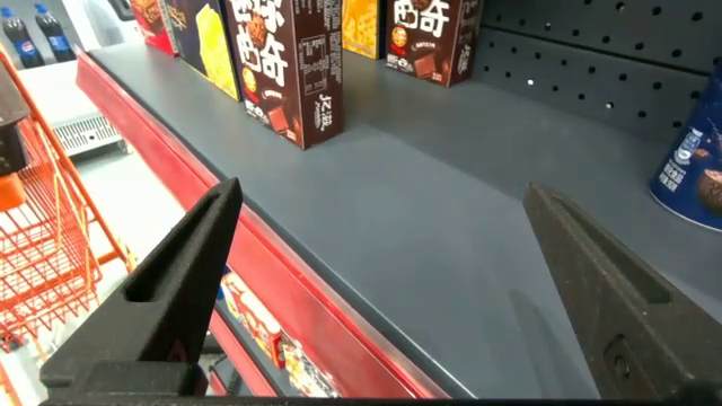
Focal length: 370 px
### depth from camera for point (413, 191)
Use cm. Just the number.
26.8

